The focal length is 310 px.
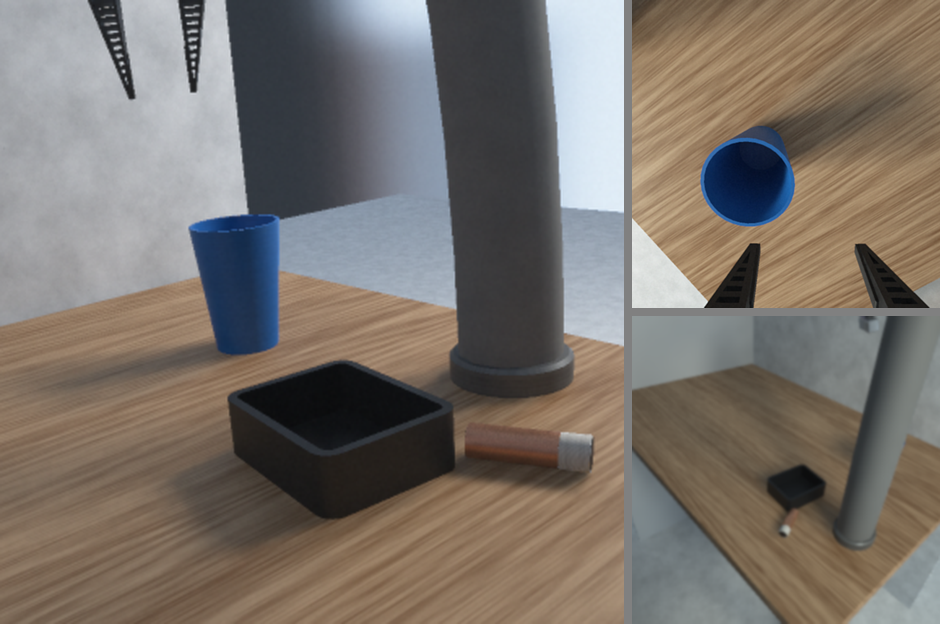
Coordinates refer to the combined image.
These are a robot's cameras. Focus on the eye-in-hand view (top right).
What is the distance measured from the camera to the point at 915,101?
345 mm

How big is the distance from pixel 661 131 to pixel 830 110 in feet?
0.643

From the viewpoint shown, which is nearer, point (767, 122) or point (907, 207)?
point (767, 122)

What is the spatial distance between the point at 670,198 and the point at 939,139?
1.072 feet

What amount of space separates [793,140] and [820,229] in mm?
120

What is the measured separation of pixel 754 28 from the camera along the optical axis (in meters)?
0.328

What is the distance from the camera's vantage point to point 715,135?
361mm

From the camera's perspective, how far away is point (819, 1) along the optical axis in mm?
319

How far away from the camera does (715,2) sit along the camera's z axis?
0.321 m

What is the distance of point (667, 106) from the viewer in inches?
13.88

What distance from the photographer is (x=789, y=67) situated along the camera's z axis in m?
0.338

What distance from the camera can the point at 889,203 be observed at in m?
0.379

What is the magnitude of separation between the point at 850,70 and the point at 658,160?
9.68 inches

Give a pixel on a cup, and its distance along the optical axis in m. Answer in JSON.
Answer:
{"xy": [749, 177], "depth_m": 0.342}

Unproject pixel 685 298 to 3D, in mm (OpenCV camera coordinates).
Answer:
(-451, 642, 1380)

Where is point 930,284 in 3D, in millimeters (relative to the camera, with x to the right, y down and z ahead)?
(192, 174, 419)
